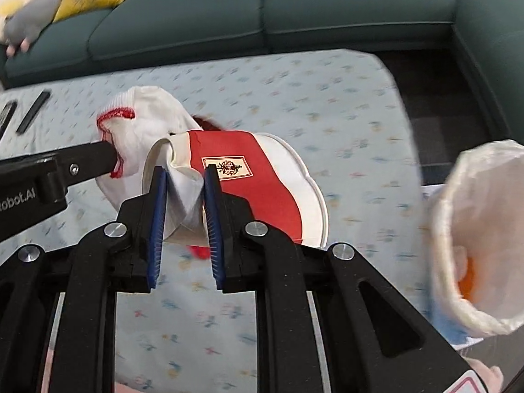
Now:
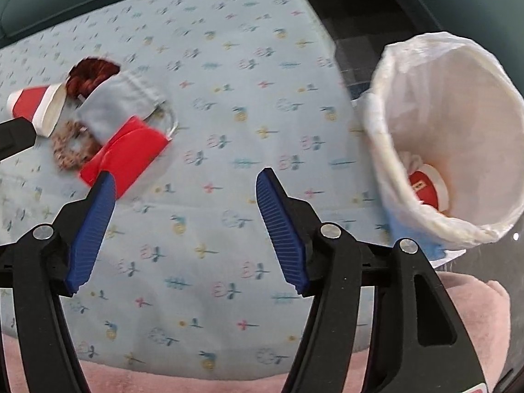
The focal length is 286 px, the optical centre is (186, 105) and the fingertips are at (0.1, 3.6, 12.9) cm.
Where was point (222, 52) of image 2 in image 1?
[323, 136]
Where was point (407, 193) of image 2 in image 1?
[451, 288]
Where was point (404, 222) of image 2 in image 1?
[443, 311]
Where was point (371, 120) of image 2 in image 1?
[438, 223]
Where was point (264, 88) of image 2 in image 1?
[355, 178]
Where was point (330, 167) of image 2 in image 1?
[396, 258]
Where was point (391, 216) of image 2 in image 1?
[434, 305]
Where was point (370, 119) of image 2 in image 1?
[438, 222]
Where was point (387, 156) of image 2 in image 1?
[444, 255]
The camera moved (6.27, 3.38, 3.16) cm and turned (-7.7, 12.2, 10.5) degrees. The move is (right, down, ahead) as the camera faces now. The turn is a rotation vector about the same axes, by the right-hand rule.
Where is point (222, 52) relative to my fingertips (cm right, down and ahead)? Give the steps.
Same point in image 1: (323, 136)
Lens distortion: too large to triangulate
Depth ≈ 36.7 cm
Right of the camera ≈ 4.7 cm
Down from the camera ≈ -7.0 cm
From the fingertips = (right, down, depth) − fingertips = (4.7, -7.0, 36.7) − (0.1, 3.6, 12.9) = (4.6, -10.6, 23.8) cm
Between the fingers? no
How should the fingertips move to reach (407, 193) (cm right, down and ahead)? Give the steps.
Same point in image 1: (451, 288)
Lens distortion: too large to triangulate
Depth ≈ 17.6 cm
Right of the camera ≈ 18.4 cm
Down from the camera ≈ 7.4 cm
From the fingertips = (right, down, depth) − fingertips = (18.4, 7.4, 17.6) − (0.1, 3.6, 12.9) = (18.3, 3.8, 4.7) cm
Between the fingers? no
